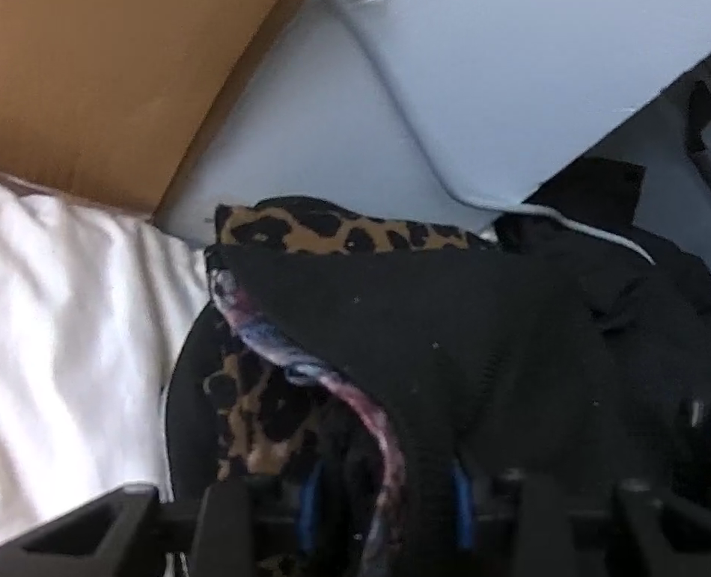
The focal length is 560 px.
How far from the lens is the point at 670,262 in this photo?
0.501 meters

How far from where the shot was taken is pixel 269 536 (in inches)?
3.78

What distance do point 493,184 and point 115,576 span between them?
12.82 inches

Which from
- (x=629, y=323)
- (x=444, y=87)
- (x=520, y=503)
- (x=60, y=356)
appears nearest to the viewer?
(x=520, y=503)

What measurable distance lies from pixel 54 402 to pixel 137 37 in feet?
0.482

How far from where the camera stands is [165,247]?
0.271 m

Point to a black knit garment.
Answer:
[425,332]

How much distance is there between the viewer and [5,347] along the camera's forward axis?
19.1cm

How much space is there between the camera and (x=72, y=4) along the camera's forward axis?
171 millimetres

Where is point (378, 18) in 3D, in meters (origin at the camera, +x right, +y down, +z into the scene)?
(0.009, -0.127, 0.236)

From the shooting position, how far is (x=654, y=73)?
0.273 m

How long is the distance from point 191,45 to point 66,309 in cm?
12.0

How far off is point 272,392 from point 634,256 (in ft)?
1.239

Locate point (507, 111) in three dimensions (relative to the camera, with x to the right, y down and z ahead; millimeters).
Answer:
(85, -102, 294)

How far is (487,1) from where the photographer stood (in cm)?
23.3

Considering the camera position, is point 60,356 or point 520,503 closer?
point 520,503

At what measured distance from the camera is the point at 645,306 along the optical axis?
16.57 inches

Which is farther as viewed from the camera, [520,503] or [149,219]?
[149,219]
